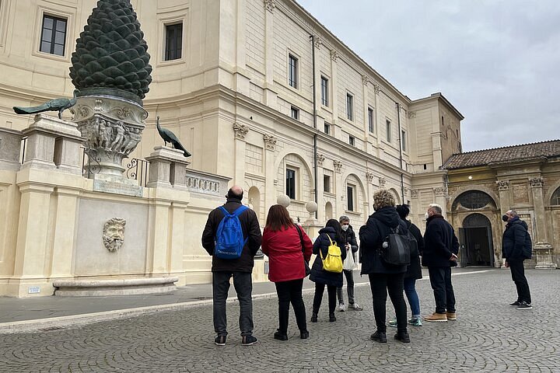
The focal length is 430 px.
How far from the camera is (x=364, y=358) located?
4402 millimetres

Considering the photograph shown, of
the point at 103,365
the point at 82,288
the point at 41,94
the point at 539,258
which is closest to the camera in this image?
the point at 103,365

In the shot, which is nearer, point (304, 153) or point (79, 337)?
point (79, 337)

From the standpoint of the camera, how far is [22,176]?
9.07 metres

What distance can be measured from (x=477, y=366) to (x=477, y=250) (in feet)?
129

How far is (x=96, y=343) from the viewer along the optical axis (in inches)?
197

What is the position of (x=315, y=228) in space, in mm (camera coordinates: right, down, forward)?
(1650, 1976, 20047)

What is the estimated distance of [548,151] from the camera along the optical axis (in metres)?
34.3

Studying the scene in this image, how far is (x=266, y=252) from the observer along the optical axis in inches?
222

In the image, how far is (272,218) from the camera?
5.67 m

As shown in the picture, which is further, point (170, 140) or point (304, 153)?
point (304, 153)

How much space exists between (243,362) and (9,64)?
2077 centimetres

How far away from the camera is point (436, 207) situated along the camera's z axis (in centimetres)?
699

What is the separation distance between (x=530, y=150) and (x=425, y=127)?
354 inches

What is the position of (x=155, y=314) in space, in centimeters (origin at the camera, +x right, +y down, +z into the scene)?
(-209, 214, 721)

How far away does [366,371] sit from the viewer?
13.0ft

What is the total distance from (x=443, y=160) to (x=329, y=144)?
16.4m

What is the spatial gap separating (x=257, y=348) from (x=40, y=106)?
25.9 ft

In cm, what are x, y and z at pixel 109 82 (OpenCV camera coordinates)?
(-424, -258, 1067)

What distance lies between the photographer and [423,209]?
39156 mm

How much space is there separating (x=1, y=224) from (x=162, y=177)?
3.95 metres

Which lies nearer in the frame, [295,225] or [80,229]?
[295,225]

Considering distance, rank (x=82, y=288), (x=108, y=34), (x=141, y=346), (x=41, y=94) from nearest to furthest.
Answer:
(x=141, y=346) → (x=82, y=288) → (x=108, y=34) → (x=41, y=94)
